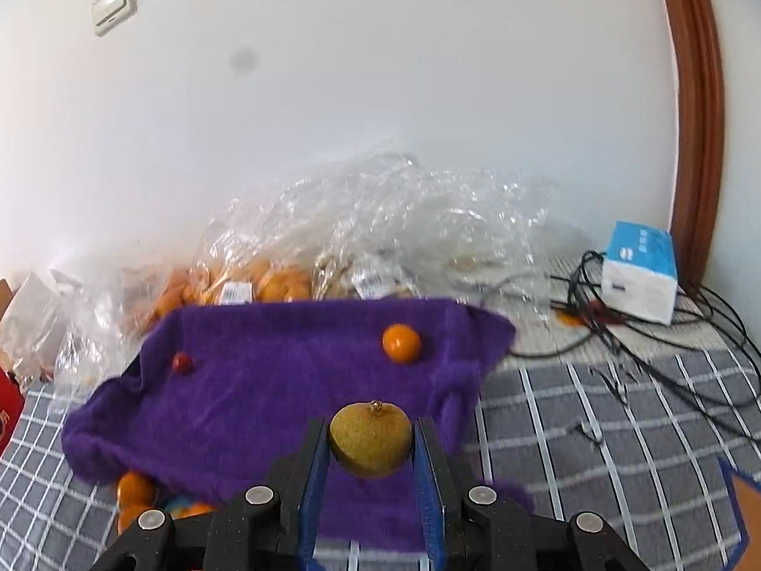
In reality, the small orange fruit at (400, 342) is 34 mm wide.
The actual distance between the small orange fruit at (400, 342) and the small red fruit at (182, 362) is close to 226 mm.
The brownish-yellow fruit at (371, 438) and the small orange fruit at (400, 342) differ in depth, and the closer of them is the brownish-yellow fruit.
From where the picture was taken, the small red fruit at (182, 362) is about 338 mm away.
